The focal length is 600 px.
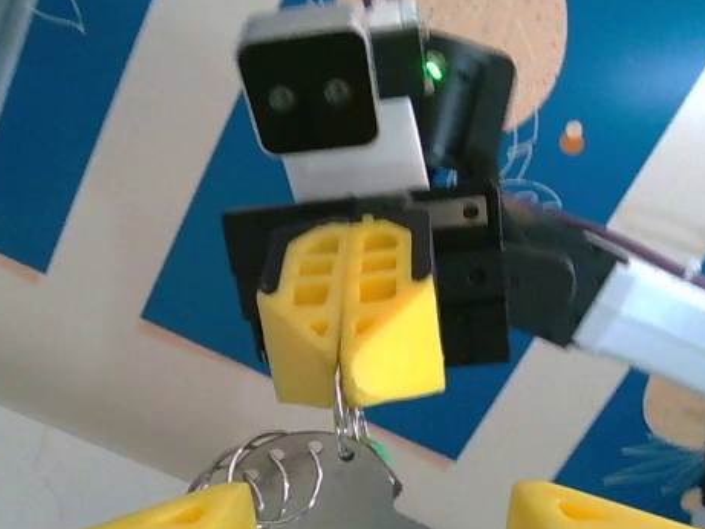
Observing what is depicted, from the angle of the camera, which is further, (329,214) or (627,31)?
(627,31)

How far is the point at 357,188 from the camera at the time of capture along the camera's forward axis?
0.753 feet

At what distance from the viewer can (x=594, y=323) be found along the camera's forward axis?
29.9 centimetres

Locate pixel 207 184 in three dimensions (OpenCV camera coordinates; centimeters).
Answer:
(-15.5, -8.5, 65.1)

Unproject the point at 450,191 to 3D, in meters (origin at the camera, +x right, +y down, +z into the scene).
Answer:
(0.036, -0.027, 0.221)

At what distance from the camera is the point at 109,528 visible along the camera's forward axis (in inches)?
2.98

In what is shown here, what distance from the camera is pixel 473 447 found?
0.73 m

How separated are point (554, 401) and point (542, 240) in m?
0.49

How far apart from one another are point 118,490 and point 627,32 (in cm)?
69.9

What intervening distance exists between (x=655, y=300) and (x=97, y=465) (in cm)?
57.1

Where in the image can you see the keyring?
(347, 517)

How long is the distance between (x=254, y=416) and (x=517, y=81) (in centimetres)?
48.1

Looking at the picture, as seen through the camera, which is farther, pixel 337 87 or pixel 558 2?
pixel 558 2

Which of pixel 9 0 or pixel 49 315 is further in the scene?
pixel 49 315

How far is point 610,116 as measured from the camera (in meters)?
0.63

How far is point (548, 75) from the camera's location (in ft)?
2.03

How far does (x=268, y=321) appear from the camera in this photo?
6.55 inches

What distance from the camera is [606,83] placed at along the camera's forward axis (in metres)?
0.62
